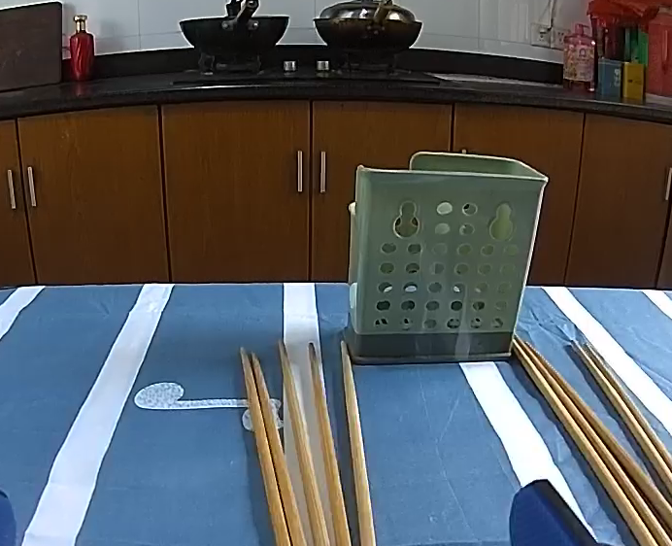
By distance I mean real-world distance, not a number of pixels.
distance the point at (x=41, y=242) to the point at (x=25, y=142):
0.28 metres
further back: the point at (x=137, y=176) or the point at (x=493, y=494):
the point at (x=137, y=176)
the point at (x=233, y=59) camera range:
1.67 metres
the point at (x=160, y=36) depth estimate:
1.89 metres
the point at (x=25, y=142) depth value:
1.39 metres
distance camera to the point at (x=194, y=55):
1.92 metres
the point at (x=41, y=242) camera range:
1.50 metres
